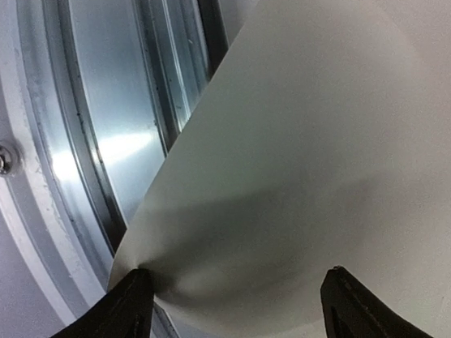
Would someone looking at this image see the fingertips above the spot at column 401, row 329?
Yes.
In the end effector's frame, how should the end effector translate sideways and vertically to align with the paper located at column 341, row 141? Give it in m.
Right: 0.040 m, up: 0.040 m.
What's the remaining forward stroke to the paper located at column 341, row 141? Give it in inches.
Approx. 1.4 in.
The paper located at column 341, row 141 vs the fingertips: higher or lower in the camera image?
Higher.
